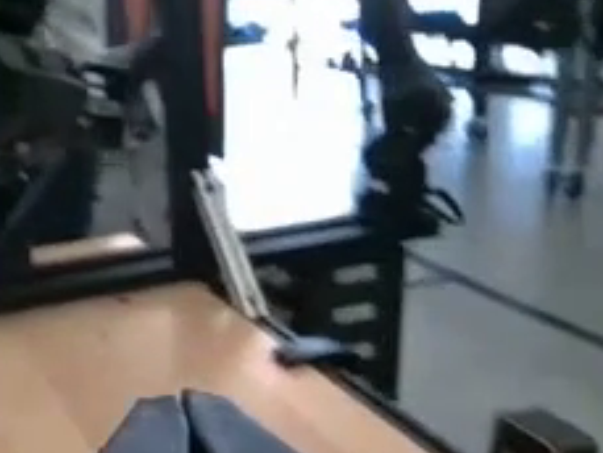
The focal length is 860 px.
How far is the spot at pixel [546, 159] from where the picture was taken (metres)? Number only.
4.79
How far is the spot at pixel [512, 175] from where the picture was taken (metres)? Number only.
4.72
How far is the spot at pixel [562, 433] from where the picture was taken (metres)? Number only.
0.46
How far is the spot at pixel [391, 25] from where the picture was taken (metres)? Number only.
0.86
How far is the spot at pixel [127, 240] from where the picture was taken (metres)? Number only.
0.89
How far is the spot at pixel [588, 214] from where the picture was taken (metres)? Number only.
4.07
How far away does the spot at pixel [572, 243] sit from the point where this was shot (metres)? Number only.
3.67
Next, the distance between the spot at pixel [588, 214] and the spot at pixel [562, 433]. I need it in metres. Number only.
3.76
